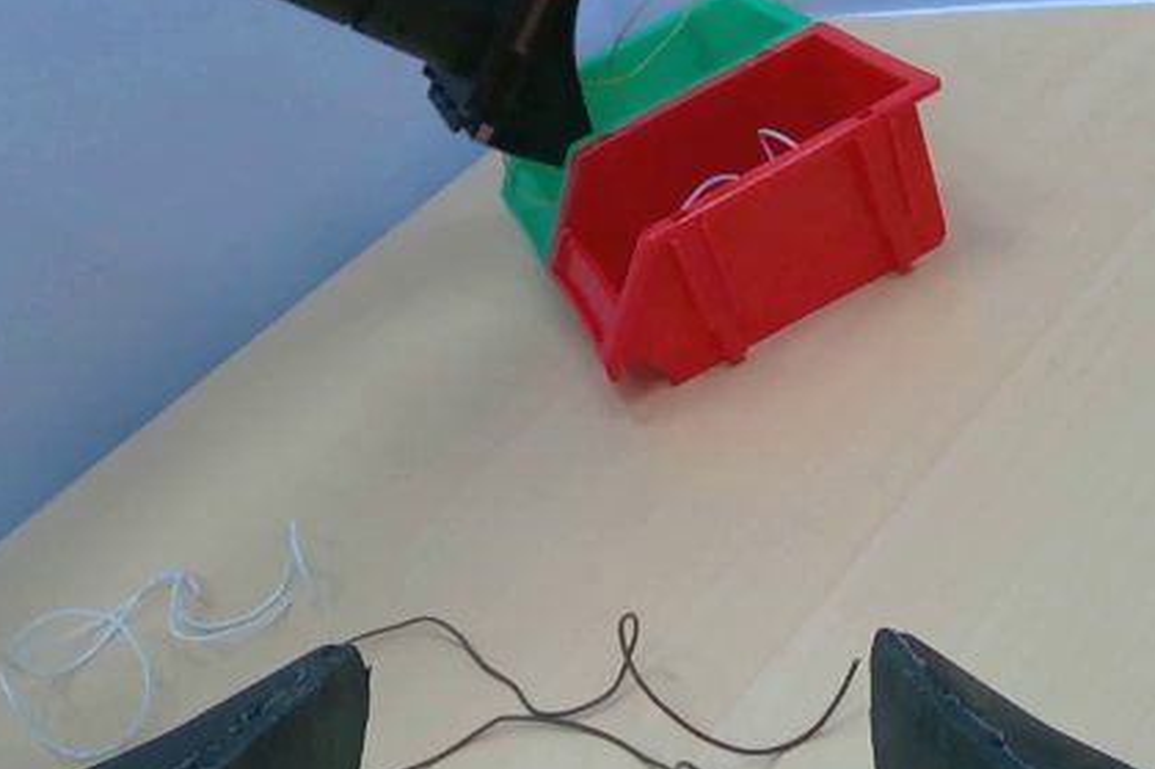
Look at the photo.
Looking at the red plastic bin at pixel column 676, row 285 and the green bin at pixel column 731, row 23, what sits nearer the lens is the red plastic bin.
The red plastic bin at pixel column 676, row 285 has a width of 0.180 m.
distance from the red plastic bin at pixel column 676, row 285 to the green bin at pixel column 731, row 23 is roughly 0.252 m
